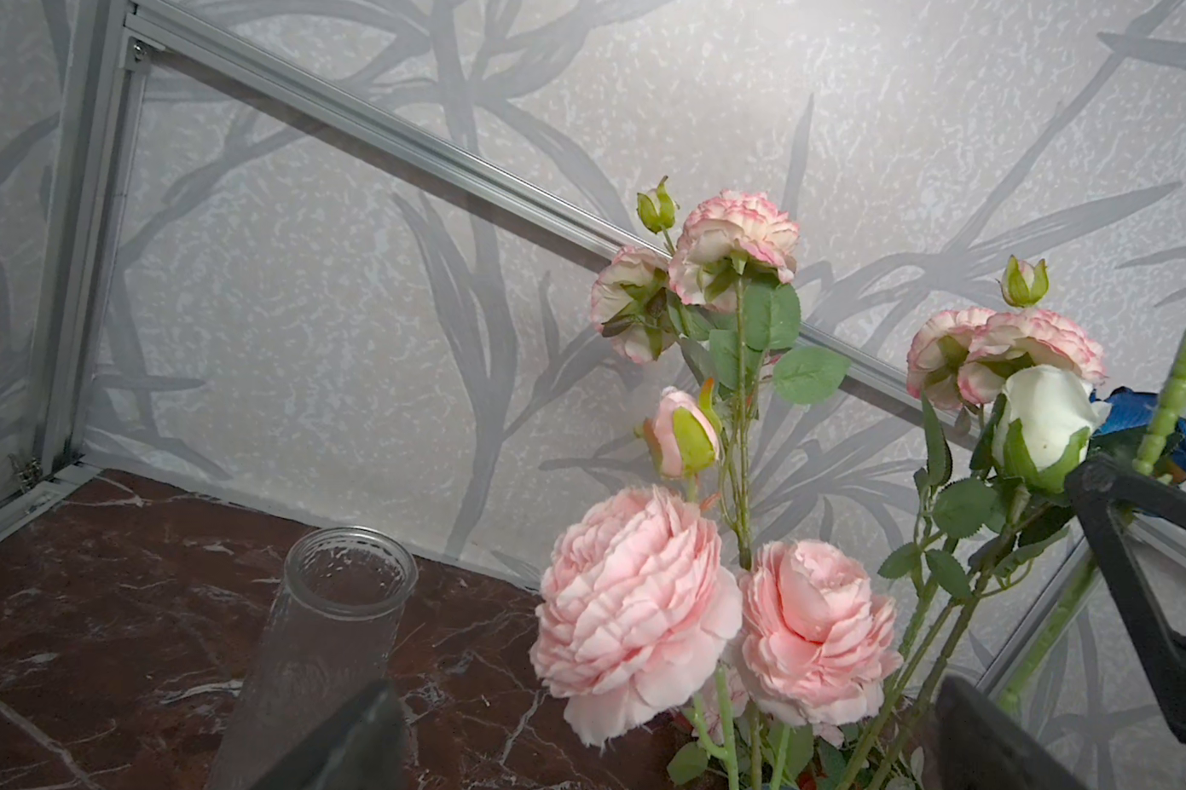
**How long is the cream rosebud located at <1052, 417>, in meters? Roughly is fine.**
roughly 0.05 meters

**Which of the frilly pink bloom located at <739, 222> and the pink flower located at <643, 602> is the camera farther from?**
the frilly pink bloom

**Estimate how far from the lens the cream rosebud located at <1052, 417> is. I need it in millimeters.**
roughly 283 millimeters

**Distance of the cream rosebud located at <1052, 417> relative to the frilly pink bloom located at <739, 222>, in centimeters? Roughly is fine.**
roughly 18 centimeters

